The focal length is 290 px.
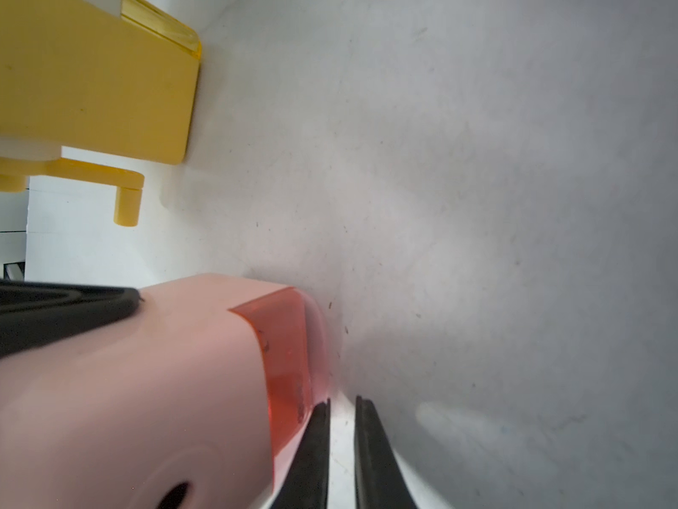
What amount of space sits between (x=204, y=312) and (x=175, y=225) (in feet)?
0.320

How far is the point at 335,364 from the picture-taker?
0.108 meters

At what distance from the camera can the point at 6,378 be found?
0.052 m

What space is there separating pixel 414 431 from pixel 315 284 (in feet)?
0.188

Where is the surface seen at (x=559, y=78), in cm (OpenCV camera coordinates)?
(5.2, -3.9, 6.7)

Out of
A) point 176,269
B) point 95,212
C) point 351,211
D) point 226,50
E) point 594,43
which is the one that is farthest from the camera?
point 95,212

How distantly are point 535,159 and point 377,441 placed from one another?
0.078 metres

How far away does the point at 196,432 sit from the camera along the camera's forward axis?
0.062 metres

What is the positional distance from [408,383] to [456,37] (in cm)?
9.6

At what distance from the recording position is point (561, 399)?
71 mm

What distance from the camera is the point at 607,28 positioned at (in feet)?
0.204

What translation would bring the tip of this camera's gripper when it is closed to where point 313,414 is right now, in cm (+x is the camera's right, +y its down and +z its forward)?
(-0.9, -0.6, -0.9)

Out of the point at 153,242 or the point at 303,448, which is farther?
the point at 153,242

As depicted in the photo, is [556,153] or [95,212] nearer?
[556,153]

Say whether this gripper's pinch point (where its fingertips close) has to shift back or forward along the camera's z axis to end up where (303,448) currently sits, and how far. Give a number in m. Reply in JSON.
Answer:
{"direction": "back", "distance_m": 0.022}

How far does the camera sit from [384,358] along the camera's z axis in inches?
3.81

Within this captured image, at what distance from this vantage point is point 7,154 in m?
0.106

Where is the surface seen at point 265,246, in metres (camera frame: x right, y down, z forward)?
(-0.031, -0.003, 0.122)

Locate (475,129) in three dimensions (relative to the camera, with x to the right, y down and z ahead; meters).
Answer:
(0.037, -0.032, 0.077)

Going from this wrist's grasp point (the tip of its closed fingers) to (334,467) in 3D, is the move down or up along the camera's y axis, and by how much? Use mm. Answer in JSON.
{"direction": "down", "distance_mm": 26}

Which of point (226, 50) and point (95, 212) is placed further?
point (95, 212)

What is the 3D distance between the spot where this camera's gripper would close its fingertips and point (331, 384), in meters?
0.016

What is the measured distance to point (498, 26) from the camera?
0.073 meters

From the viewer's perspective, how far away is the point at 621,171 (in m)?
0.062

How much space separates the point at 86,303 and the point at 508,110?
0.117 meters

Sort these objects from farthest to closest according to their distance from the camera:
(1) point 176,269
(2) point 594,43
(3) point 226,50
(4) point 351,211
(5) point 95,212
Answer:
1. (5) point 95,212
2. (1) point 176,269
3. (3) point 226,50
4. (4) point 351,211
5. (2) point 594,43

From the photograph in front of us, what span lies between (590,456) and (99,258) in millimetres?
290
